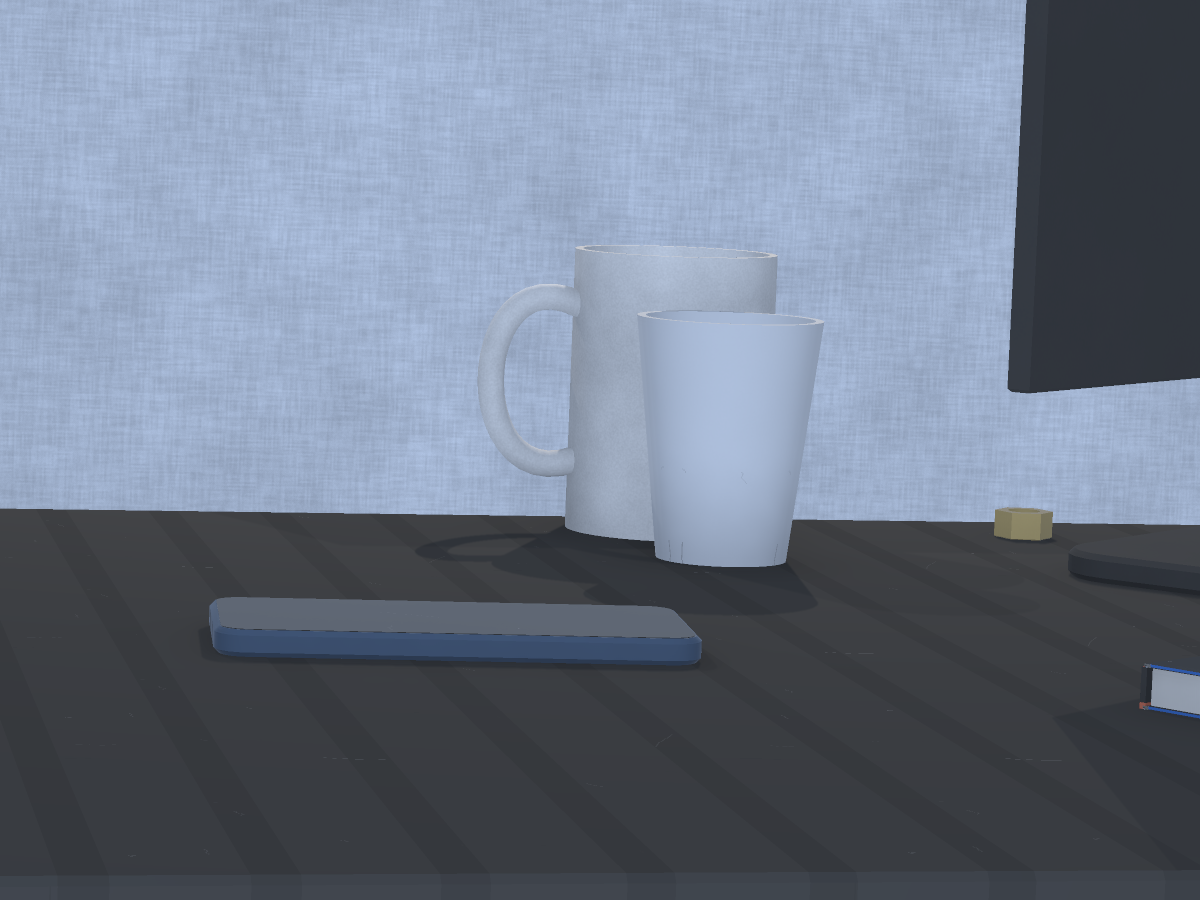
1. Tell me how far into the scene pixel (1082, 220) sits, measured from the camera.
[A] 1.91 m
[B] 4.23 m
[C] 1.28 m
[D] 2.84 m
[C]
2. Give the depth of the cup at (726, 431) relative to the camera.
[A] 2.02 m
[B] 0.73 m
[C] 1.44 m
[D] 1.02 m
[C]
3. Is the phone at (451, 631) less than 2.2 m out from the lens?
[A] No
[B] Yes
[B]
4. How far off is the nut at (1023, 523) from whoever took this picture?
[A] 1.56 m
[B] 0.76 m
[A]
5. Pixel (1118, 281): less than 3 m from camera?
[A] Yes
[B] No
[A]
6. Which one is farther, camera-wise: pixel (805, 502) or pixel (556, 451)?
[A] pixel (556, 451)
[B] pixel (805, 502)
[B]
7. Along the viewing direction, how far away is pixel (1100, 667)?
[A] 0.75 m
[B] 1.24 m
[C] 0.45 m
[B]
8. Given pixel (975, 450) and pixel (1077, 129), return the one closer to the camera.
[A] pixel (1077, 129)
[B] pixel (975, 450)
[A]
